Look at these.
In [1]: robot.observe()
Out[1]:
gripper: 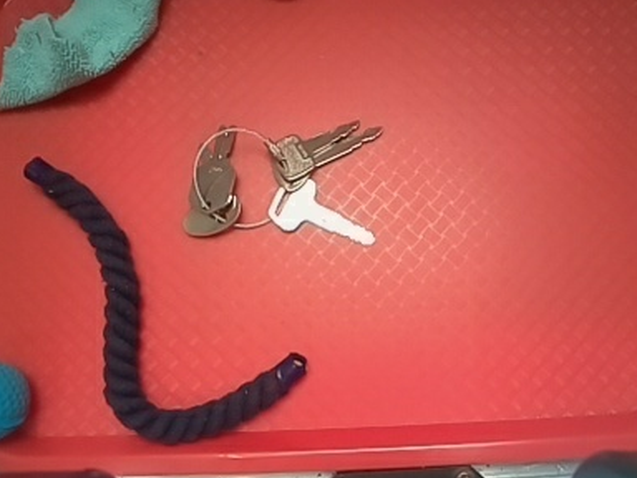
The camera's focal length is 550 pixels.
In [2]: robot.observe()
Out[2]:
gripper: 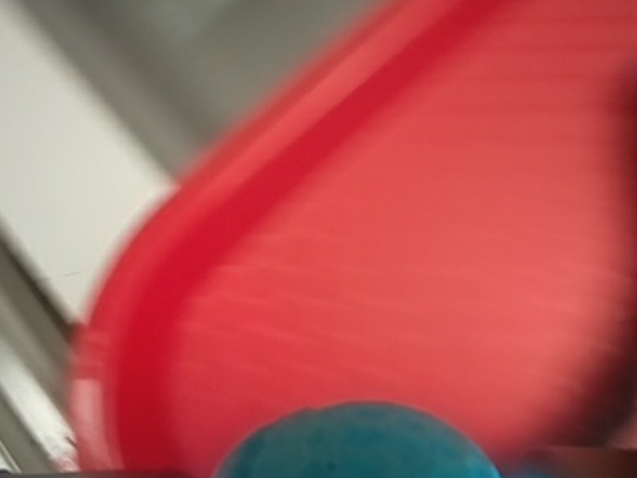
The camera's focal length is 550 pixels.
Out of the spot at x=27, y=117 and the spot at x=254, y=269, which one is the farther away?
The spot at x=27, y=117.
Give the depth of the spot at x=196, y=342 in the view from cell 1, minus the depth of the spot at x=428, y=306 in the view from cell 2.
15.6 cm.
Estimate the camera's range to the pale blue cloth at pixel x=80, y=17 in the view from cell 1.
Approximately 29.1 cm.
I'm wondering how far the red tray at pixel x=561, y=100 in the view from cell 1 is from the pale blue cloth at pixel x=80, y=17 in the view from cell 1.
Approximately 25.4 cm.
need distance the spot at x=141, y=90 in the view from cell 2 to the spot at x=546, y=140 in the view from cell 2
Approximately 10.6 cm.
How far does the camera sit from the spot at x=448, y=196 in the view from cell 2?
Approximately 12.6 cm.
